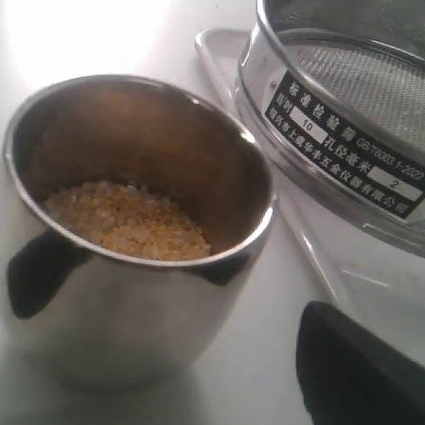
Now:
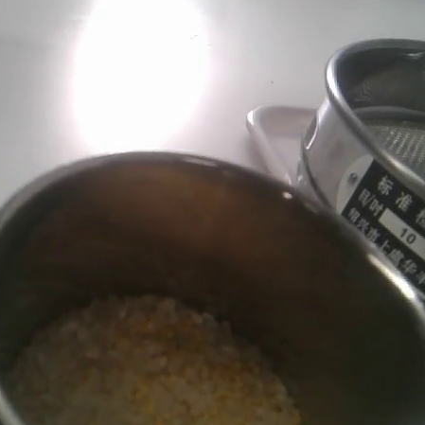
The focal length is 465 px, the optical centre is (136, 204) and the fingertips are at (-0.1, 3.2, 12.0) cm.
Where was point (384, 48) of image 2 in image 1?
out of view
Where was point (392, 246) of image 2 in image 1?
[297, 134]
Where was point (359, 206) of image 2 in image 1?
[276, 106]
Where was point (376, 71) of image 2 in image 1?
out of view
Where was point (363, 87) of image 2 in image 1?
[290, 12]
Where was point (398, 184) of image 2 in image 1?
[302, 87]
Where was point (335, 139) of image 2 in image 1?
[262, 55]
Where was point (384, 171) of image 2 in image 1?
[293, 78]
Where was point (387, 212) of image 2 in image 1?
[295, 109]
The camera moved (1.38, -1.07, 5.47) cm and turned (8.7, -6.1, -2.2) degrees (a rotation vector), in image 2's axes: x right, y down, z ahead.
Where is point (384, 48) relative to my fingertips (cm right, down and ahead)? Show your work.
In image 1: out of view, so can't triangulate
Depth by eye ≈ 24.2 cm
Right of the camera ≈ 12.8 cm
Down from the camera ≈ -8.0 cm
Offset = (right, down, depth) − fingertips = (12.8, -8.0, 24.2) − (-0.1, 3.2, 12.0) = (12.9, -11.2, 12.2) cm
Would closing now pinch that exact spot? no
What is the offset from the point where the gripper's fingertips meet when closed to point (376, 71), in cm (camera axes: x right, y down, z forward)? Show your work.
In image 1: out of view, so can't triangulate
Depth by eye ≈ 25.0 cm
Right of the camera ≈ 12.7 cm
Down from the camera ≈ -7.0 cm
Offset = (right, down, depth) − fingertips = (12.7, -7.0, 25.0) − (-0.1, 3.2, 12.0) = (12.8, -10.2, 13.0) cm
Would closing now pinch that exact spot? no
